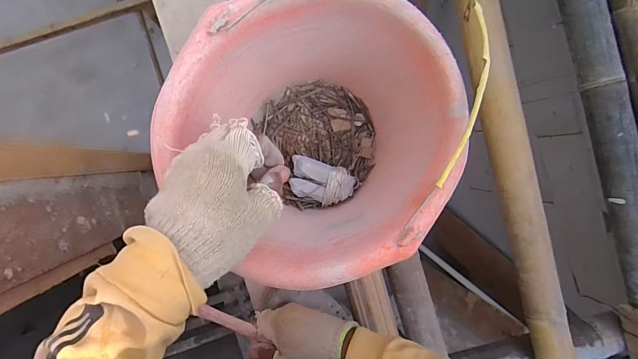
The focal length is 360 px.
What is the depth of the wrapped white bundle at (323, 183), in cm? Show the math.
Endpoints: (293, 166), (357, 185)
Real span ≈ 9.5 cm
Apparent span = √((357 - 293)² + (185 - 166)²) = 67 px
Depth = focal length × real span / apparent span = 360 × 9.5 / 67 = 51.0 cm
